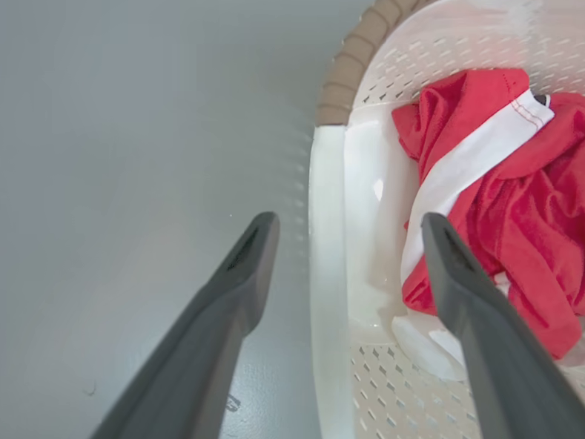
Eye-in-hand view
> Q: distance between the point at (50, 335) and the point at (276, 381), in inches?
6.0
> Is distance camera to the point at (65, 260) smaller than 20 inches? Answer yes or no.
yes
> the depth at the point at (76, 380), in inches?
10.1
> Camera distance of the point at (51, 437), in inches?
10.2
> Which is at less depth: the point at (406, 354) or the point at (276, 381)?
point at (406, 354)
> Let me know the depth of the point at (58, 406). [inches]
10.1
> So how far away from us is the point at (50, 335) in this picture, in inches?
9.8
